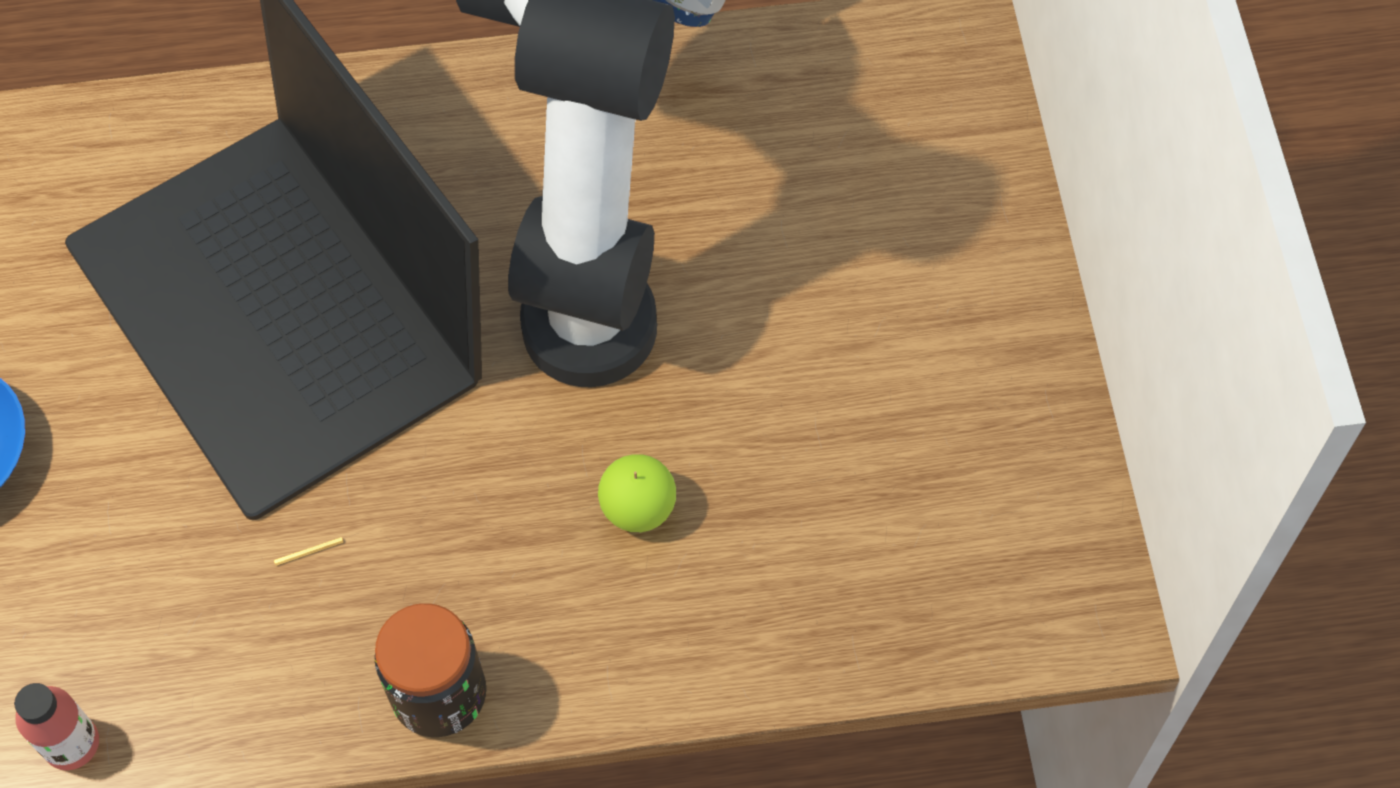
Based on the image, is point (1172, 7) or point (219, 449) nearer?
point (1172, 7)

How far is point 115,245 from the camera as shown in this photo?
1.95 metres

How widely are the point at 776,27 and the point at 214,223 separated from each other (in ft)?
1.90

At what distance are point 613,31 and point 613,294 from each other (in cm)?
25.1

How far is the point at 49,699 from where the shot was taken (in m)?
1.65

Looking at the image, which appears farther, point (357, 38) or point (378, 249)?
point (357, 38)

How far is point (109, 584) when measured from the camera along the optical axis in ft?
5.92

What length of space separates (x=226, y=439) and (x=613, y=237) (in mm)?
400

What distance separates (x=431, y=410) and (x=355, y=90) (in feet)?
0.97

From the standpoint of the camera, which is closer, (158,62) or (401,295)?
(401,295)

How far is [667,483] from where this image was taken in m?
1.79

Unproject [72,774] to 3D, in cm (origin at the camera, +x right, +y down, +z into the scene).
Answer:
(-51.9, 31.4, 172.7)

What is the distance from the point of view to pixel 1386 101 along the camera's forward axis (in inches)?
114.12

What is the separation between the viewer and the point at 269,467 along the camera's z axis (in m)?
1.84

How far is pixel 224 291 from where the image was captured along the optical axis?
6.317ft

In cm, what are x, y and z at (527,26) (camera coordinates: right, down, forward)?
(-13.3, -28.4, 161.5)

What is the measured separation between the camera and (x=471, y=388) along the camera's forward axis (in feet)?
6.19
